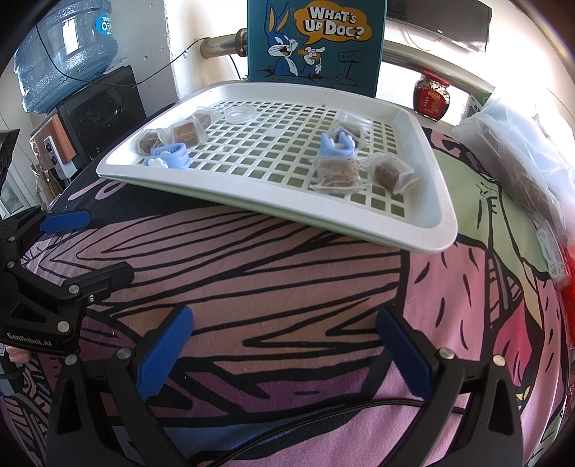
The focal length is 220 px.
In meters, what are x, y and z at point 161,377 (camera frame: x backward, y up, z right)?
(-0.065, -0.053, -0.049)

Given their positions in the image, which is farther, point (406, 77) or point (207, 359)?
point (406, 77)

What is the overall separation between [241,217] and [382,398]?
0.475 ft

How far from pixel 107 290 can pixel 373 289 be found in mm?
160

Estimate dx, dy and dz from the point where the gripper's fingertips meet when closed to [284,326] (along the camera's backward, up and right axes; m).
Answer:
(0.019, -0.007, -0.001)

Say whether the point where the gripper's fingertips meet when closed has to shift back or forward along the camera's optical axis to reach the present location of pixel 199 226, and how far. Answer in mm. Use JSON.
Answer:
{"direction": "forward", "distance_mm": 21}

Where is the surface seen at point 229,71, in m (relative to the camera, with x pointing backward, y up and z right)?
(-0.510, 0.524, -0.169)

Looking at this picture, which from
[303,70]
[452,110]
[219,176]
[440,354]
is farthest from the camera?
[452,110]

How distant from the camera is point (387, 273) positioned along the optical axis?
127 millimetres

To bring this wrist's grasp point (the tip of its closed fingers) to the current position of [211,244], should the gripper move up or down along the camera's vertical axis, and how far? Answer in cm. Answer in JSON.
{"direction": "up", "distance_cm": 3.5}

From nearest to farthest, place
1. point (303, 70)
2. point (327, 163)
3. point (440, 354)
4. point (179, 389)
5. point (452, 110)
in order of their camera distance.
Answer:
point (440, 354) < point (179, 389) < point (327, 163) < point (303, 70) < point (452, 110)

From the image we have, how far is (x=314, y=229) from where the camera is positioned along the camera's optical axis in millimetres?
148

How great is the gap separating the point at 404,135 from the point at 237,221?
212 mm

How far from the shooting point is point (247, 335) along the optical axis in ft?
0.350

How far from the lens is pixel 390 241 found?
10.2 cm

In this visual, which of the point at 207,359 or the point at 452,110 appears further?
the point at 452,110

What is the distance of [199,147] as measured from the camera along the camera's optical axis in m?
0.199

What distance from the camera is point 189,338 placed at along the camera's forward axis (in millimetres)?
104

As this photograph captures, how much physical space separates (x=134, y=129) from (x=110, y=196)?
7.85 inches

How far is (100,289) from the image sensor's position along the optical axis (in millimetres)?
93

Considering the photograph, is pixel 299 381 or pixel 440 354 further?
pixel 299 381

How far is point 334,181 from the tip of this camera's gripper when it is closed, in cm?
8.5

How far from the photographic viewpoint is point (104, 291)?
9.5 centimetres

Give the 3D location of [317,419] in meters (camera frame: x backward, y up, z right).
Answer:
(-0.079, -0.084, 0.016)

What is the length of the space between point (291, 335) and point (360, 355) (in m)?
0.038

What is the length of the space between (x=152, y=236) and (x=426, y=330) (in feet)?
0.643

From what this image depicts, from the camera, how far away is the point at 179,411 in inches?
3.09
